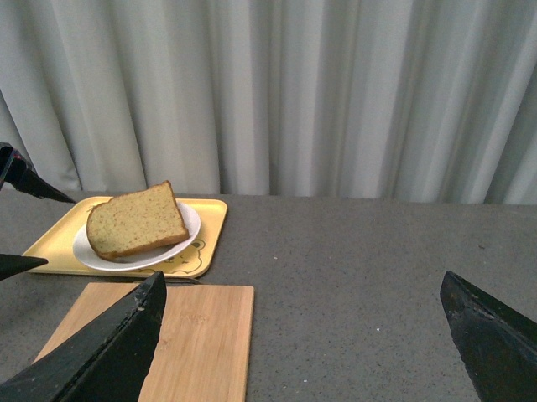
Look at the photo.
1. For a 9 cm opening, is the bread @ (137,222) narrow enough? Write 1 for yes and 0 for no.
0
2. Looking at this photo, what's the depth of the bread @ (137,222)? Answer in a sentence.
It's 53.2 cm away.
